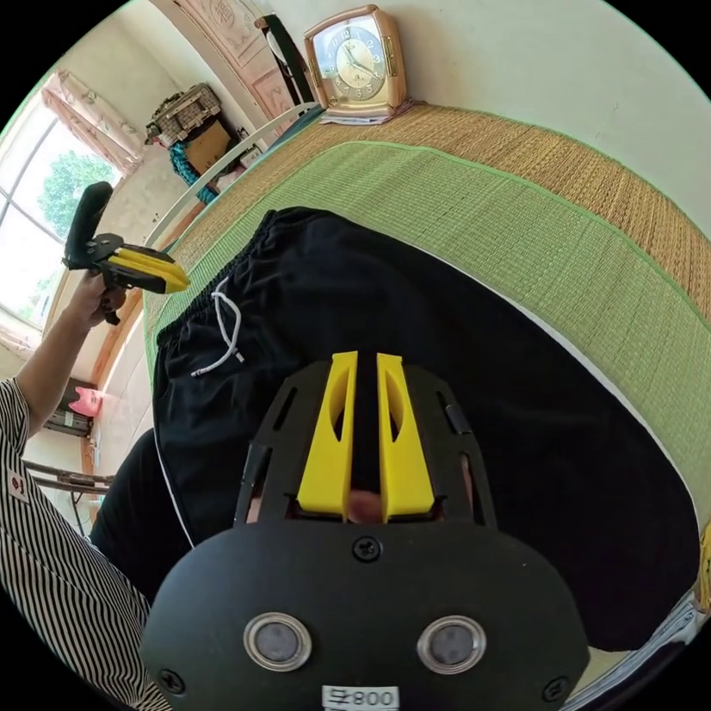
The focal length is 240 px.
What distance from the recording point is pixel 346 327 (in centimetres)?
25.1

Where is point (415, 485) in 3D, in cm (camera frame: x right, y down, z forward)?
(1.7, 3.7, 6.2)

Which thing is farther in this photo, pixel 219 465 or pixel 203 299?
pixel 203 299

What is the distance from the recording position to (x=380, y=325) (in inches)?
9.29

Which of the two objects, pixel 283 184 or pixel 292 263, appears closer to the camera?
pixel 292 263

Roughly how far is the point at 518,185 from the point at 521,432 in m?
0.325

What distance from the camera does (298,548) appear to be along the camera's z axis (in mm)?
43

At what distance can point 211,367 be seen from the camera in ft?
0.985

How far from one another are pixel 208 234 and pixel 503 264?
647 mm

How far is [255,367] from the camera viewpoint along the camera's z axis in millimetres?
271

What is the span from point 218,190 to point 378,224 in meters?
1.887

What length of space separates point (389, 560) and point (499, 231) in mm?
317

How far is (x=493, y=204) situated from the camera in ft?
0.809

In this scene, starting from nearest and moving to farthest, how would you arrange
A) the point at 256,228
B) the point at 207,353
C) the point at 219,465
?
1. the point at 219,465
2. the point at 207,353
3. the point at 256,228

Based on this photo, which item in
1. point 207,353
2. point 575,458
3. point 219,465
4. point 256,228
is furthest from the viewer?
point 256,228

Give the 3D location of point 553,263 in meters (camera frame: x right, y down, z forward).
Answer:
(0.212, -0.102, 0.198)

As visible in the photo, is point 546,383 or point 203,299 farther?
point 203,299

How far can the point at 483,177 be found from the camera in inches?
10.52

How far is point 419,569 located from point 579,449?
0.189 m

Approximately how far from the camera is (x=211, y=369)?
30.3cm

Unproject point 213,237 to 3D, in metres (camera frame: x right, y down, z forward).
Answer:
(-0.351, -0.290, 0.501)

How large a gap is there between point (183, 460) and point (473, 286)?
409mm

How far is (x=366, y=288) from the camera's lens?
0.254 m
